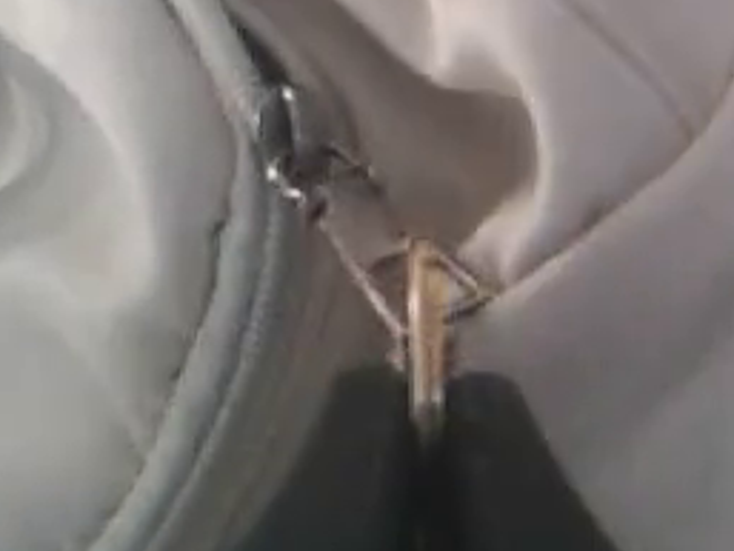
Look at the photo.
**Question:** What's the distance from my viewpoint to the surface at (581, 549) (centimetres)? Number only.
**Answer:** 9.1

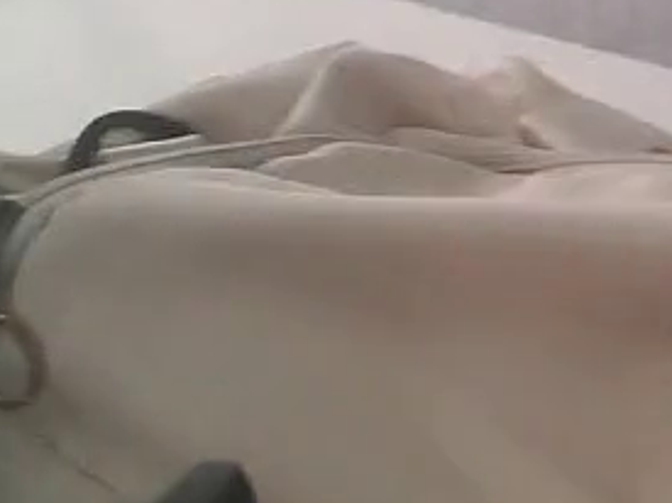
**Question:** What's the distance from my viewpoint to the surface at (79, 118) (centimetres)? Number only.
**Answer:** 81.3

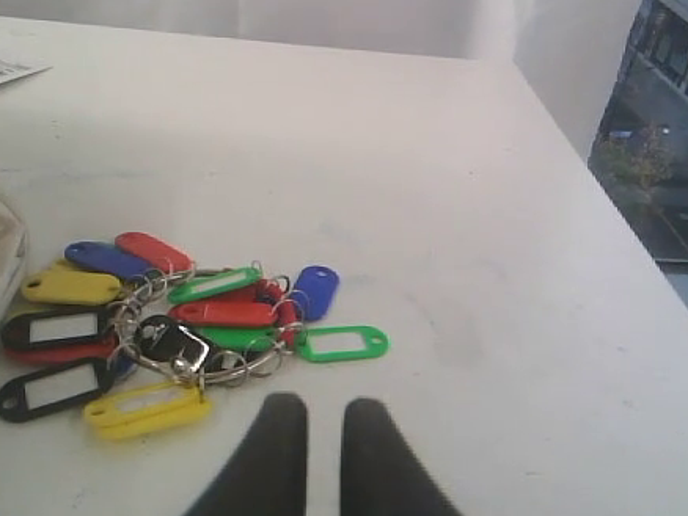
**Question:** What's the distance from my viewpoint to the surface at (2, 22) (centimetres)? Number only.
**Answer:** 66.3

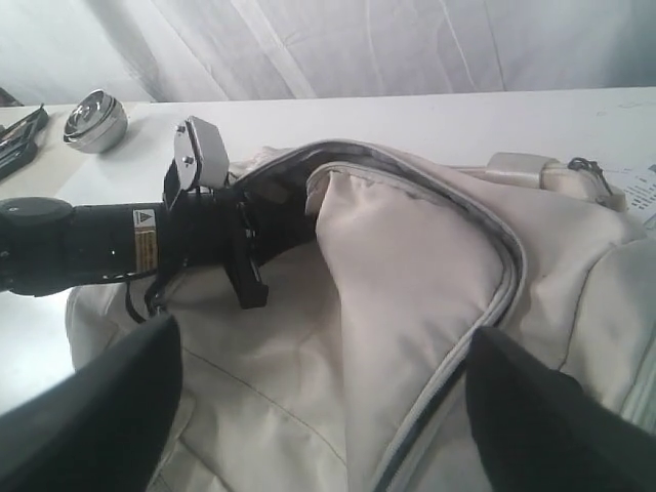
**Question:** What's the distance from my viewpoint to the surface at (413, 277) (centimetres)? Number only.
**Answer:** 31.3

